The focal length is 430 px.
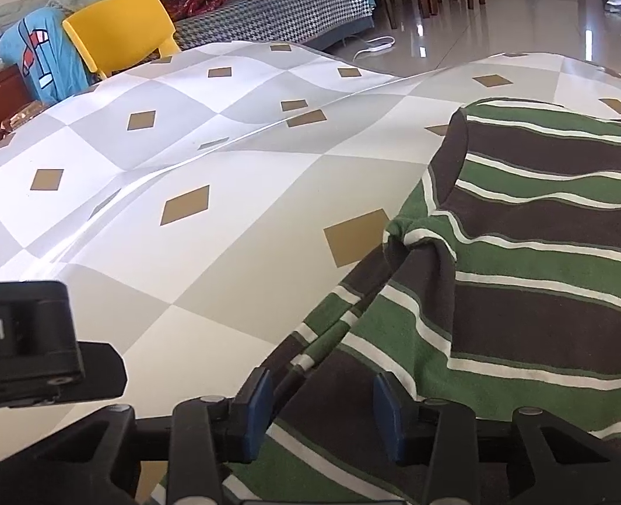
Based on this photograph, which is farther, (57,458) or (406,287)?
(406,287)

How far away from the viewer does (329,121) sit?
462 millimetres

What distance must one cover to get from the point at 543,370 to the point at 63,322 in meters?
0.17

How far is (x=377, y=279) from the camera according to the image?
224 mm

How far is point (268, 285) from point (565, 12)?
3.31m

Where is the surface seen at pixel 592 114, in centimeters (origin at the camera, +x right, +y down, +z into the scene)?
(32.0, -16.4, 40.3)

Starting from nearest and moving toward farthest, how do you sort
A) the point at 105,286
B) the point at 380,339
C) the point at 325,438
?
1. the point at 325,438
2. the point at 380,339
3. the point at 105,286

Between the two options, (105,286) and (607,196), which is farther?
(105,286)

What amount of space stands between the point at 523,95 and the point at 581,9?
10.317 feet

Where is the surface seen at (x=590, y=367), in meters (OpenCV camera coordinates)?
(0.119, 0.047, 0.152)

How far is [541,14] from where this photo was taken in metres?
2.29

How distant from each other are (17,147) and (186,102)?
0.30 meters

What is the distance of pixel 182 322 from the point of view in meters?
0.25

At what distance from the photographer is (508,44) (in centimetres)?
171.6

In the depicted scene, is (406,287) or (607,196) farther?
(607,196)

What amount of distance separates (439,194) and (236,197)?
0.576 feet

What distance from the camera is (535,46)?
1678 mm

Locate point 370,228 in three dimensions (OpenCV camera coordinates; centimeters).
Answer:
(3.9, -1.6, 28.1)

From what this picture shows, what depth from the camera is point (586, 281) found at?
18.2 cm

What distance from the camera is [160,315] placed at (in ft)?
0.85

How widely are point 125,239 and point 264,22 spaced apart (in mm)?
1249

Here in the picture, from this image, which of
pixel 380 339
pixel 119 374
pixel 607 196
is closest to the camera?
pixel 119 374

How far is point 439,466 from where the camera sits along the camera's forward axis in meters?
0.07
